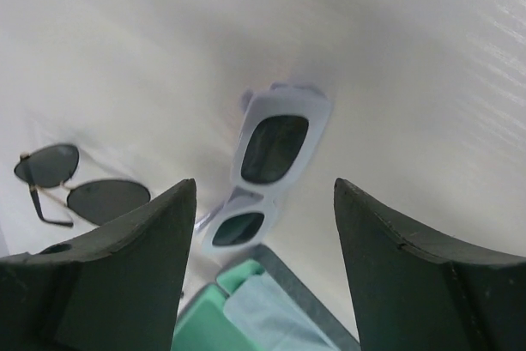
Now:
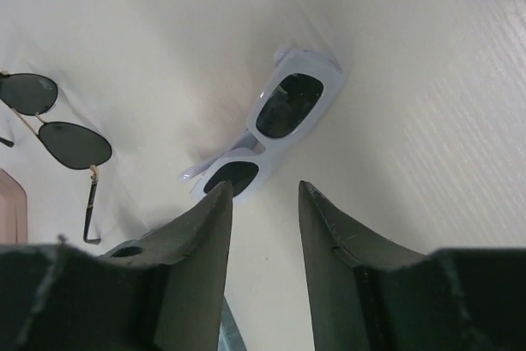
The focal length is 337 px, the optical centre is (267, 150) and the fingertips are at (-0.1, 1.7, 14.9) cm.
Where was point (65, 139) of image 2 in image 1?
[97, 199]
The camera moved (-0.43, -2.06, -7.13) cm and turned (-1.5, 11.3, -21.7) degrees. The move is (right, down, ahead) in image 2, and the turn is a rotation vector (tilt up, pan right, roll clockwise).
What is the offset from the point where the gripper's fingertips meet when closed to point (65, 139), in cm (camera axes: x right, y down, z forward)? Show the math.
In image 1: (97, 199)
Lens distortion: small
Without the rotation = (97, 199) rotated by (1.5, -11.3, 21.7) degrees = (-1, 107)
Disparity in x = -1 - 65 = -66 px
Pixels from centre = -1 - 267 = -268 px
Depth = (focal length * move right - pixels from centre * move ahead) / disparity = (337 * (-0.43) - (-268) * (-7.13)) / (-66) = (-144.91 - 1910.84) / (-66) = -2055.75 / (-66) = 31.1 cm
Right of the camera ≈ -18.8 cm
Down from the camera ≈ -1.1 cm
From the fingertips = (right, down, depth) - fingertips = (-18.8, -1.1, 31.1) - (-0.1, 1.7, 14.9) = (-18.7, -2.8, 16.2) cm
If I closed now, would that point be between the fingertips? no
